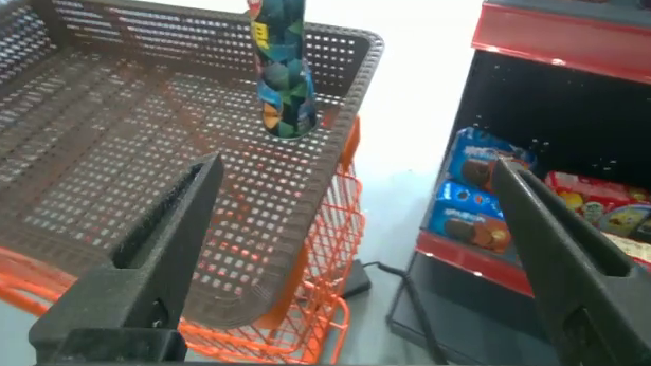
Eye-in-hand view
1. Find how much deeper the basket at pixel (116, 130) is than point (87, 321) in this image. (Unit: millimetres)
359 millimeters
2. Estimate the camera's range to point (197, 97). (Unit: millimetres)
461 millimeters
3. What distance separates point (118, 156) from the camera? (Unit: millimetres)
399 millimeters
